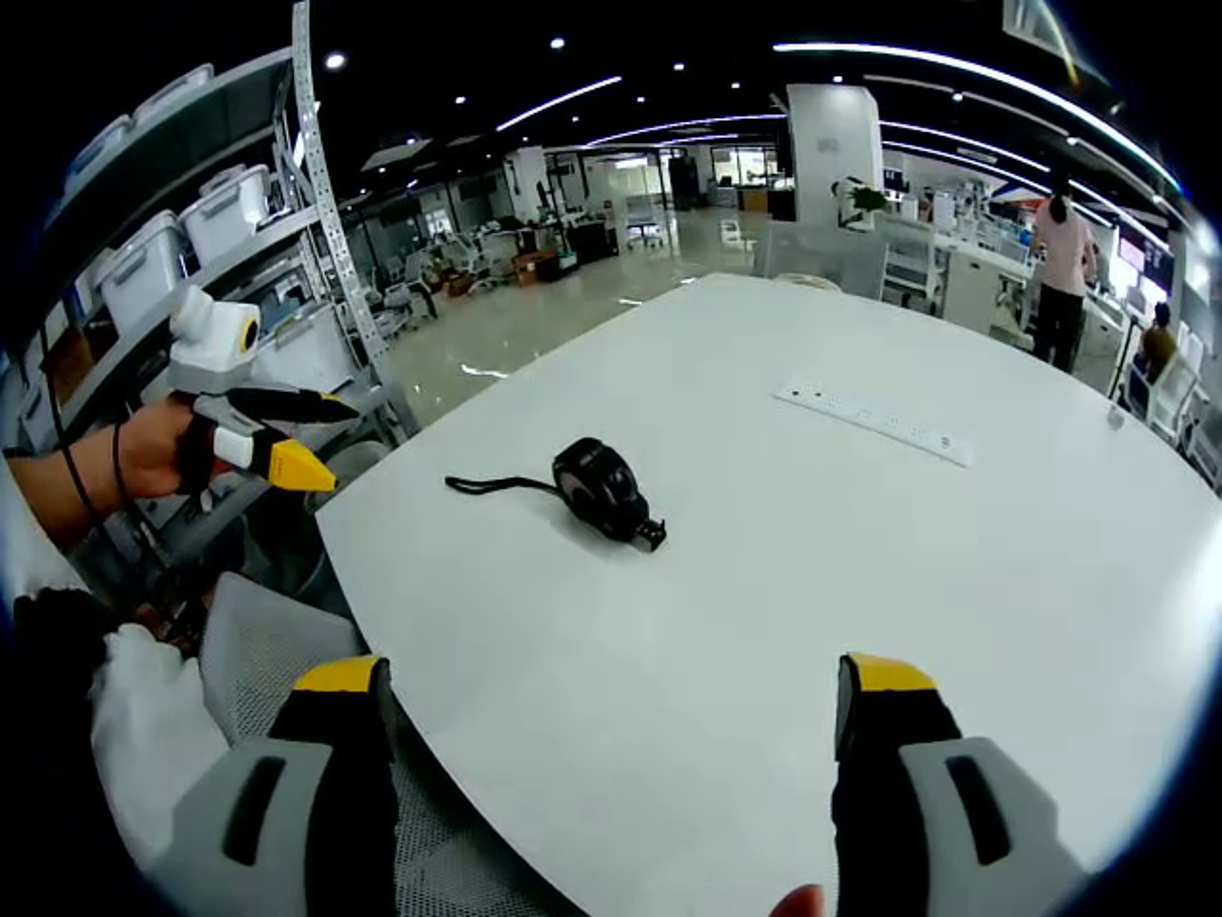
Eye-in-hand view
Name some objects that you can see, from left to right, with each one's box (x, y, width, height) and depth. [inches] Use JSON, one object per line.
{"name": "white plastic storage bin", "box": [252, 308, 107, 84], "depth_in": 35.0}
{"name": "white office chair", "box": [384, 250, 53, 88], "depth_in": 156.8}
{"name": "black tape measure", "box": [445, 437, 221, 115], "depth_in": 13.9}
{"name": "white office chair", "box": [624, 195, 39, 55], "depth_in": 199.3}
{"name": "gray mesh chair", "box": [752, 222, 136, 78], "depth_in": 35.3}
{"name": "white power strip", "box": [773, 380, 199, 88], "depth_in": 20.9}
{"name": "green potted plant", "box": [852, 185, 34, 29], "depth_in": 91.7}
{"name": "white office chair", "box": [876, 214, 63, 97], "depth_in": 78.7}

